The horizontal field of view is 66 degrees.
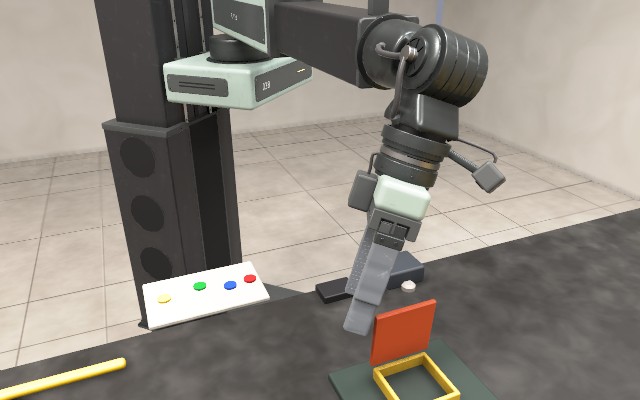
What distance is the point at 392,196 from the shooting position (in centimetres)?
44.5

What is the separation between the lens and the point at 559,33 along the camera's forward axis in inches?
127.92

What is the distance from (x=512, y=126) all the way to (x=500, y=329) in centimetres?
348.4

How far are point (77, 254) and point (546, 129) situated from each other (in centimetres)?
310.7

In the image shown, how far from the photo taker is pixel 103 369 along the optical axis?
0.549 m

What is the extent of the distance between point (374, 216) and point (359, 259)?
12.3 centimetres

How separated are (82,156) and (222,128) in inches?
107.45

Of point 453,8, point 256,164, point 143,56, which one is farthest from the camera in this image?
point 453,8

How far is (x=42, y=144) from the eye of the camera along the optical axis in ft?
11.809

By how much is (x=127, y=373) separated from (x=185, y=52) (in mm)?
881

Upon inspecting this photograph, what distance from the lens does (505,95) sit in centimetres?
379.5

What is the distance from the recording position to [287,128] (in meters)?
4.293

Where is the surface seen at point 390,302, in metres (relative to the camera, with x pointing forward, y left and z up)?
(0.670, -0.097, -0.140)

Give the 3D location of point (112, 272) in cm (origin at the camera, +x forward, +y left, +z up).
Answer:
(227.2, 96.4, -33.7)

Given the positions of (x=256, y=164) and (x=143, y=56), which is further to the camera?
(x=256, y=164)

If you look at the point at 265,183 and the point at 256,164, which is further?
the point at 256,164

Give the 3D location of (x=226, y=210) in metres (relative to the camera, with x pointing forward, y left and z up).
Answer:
(1.495, 0.286, -0.032)

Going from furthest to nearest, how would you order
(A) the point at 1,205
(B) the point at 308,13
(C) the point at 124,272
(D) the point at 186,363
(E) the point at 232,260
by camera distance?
(A) the point at 1,205 → (C) the point at 124,272 → (E) the point at 232,260 → (B) the point at 308,13 → (D) the point at 186,363

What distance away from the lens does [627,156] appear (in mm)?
2955

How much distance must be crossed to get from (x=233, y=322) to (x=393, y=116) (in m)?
0.344

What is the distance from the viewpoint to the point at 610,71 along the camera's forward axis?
2.963 metres

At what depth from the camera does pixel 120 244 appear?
2502mm

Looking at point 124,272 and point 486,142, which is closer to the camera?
point 124,272
